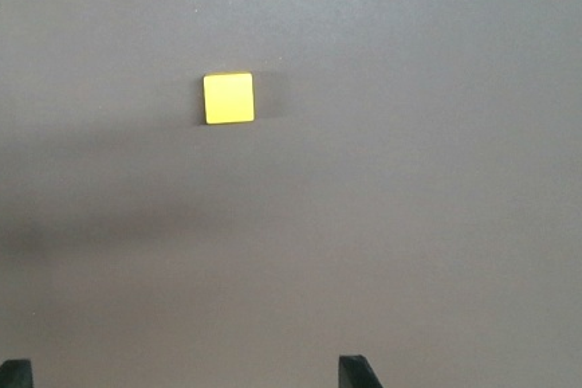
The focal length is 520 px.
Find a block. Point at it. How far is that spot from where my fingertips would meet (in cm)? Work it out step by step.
Where the fingertips would meet: pixel (186, 365), depth ≈ 16.4 cm
Block: pixel (229, 100), depth ≈ 56.1 cm
Ahead = object depth − fingertip depth = 56.1 − 16.4 = 39.7 cm
Right of the fingertips ≈ 2.1 cm
Down from the fingertips ≈ -14.2 cm
Distance = √(ahead² + right² + down²) = √(39.7² + 2.1² + (-14.2)²) = 42.2 cm
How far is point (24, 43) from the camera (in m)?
0.574
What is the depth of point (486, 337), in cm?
65.2
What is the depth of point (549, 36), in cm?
56.0
